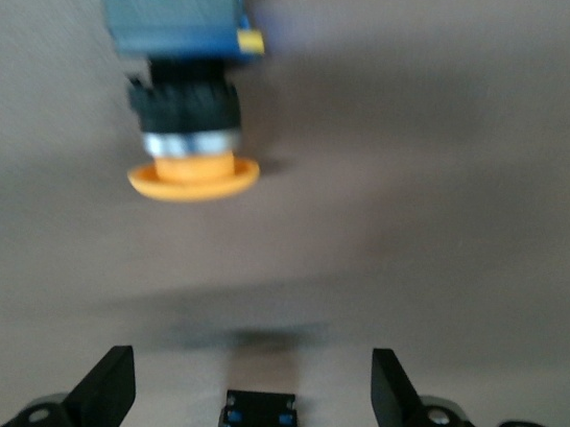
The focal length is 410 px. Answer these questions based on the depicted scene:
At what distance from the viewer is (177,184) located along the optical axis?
0.117 meters

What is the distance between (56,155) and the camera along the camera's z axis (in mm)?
141

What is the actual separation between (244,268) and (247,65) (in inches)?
3.00

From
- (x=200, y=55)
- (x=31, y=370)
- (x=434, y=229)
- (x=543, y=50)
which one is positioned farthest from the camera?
(x=31, y=370)

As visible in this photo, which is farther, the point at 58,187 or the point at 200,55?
the point at 58,187

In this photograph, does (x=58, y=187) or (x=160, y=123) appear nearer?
(x=160, y=123)

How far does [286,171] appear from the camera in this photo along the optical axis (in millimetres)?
145

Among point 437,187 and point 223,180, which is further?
point 437,187

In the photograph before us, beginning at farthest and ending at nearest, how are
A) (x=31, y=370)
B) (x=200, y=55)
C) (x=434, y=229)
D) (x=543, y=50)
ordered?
(x=31, y=370), (x=434, y=229), (x=543, y=50), (x=200, y=55)

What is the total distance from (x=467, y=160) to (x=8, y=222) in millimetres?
171

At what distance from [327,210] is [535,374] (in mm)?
128

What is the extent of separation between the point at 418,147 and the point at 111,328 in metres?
0.143

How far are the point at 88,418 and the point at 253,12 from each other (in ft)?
0.427

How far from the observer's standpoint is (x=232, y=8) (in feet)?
0.323

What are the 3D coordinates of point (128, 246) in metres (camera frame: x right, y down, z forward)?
(-0.060, 0.013, 0.156)

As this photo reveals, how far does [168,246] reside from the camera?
15.6 cm

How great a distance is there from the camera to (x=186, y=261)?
0.520 ft

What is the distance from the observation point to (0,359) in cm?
17.6

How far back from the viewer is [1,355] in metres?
0.175

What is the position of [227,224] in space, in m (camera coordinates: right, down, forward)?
(-0.022, 0.004, 0.153)

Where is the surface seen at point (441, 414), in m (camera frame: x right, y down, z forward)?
(0.040, 0.052, 0.104)

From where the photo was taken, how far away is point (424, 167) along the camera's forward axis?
0.145 m

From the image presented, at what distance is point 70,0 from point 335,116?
90mm
